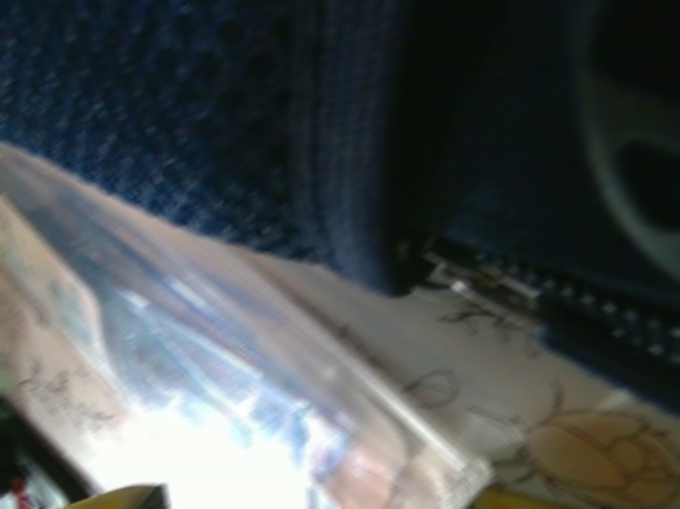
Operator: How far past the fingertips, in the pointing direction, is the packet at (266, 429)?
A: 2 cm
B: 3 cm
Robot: B: 3 cm
